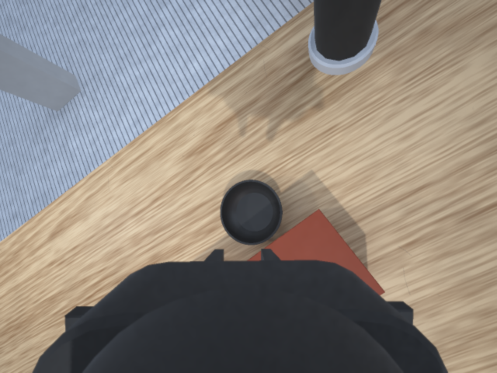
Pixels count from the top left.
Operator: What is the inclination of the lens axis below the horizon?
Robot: 71 deg
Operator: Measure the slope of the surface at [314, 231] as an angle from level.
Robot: 0 deg
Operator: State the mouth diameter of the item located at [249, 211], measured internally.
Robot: 8.5 cm
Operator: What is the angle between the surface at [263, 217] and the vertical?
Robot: 90 deg
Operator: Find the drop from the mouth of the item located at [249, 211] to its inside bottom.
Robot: 2.1 cm
